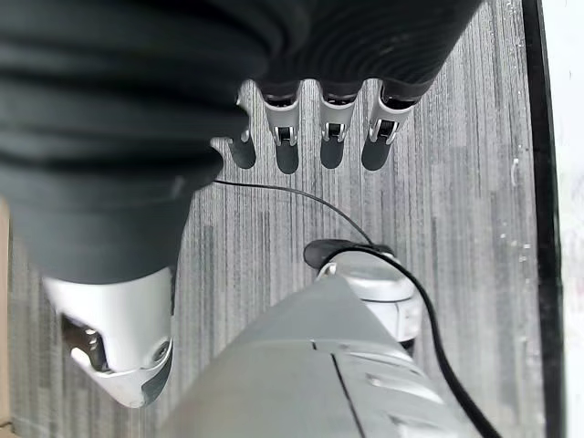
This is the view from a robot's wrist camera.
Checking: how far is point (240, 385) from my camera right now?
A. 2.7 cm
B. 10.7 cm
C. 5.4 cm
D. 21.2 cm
B
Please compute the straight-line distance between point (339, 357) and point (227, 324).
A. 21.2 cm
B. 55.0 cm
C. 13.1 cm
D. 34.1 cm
B
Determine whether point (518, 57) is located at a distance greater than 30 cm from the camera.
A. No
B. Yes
B
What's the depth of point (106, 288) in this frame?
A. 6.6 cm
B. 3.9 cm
A
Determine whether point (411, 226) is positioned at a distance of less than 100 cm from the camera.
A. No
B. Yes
B
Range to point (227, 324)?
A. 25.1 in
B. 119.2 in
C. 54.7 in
A
